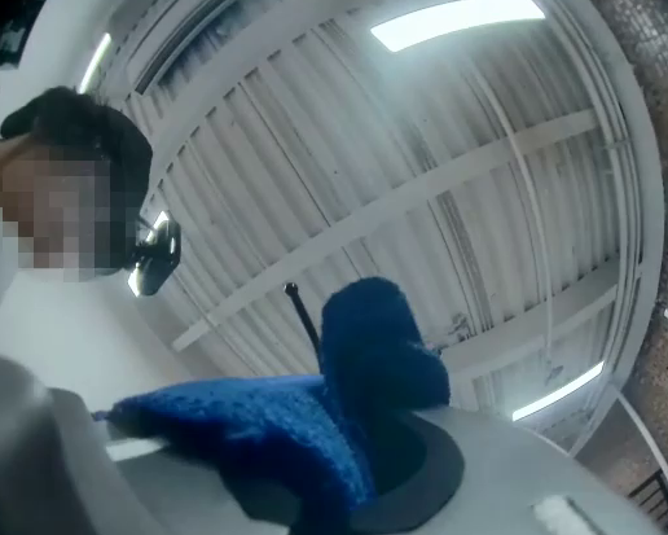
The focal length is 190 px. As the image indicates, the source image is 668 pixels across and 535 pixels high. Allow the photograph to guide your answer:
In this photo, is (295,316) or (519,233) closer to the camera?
(519,233)

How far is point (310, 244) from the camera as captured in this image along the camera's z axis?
141.2 cm

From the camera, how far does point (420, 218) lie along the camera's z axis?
143.0 cm

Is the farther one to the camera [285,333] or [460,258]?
[285,333]

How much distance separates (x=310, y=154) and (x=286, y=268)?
91.2 centimetres

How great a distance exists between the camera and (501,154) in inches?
37.42

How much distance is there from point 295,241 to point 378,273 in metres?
0.773

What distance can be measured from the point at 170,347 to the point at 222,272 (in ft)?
5.234

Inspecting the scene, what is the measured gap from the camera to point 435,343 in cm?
176.6

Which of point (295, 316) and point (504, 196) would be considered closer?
point (504, 196)

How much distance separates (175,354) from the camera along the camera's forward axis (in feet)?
7.447

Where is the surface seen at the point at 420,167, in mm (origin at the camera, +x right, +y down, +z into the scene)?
(623, -753, 1309)

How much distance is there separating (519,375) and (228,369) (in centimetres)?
418.5

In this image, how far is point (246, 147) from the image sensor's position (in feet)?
4.947

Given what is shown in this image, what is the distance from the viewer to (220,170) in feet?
5.320

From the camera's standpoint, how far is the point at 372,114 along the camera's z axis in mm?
1253

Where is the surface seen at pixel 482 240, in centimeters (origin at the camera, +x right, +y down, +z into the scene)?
(120.8, -25.0, 136.2)

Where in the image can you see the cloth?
(346, 402)
